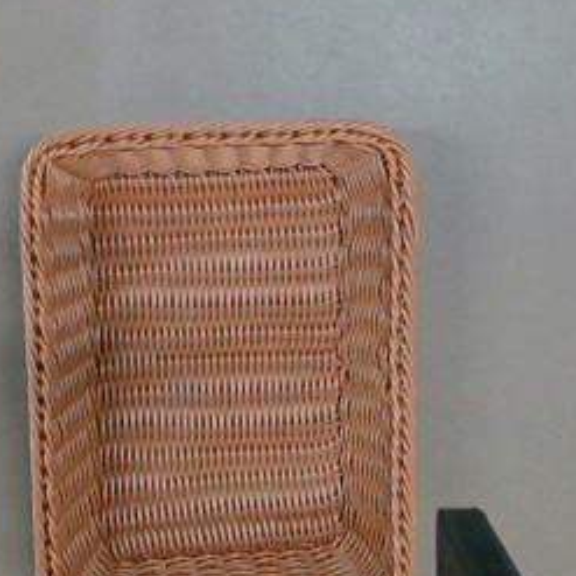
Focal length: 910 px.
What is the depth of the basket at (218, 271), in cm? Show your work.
Physical span ≈ 24.0 cm
Edge pixels: (30, 390), (410, 380)
Apparent span = sqrt((410 - 30)^2 + (390 - 380)^2) = 380 px
Depth = focal length * physical span / apparent span = 910 * 24.0 / 380 = 57.5 cm
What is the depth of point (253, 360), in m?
0.628
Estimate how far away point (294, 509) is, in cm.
63.9
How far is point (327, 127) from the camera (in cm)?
55.4
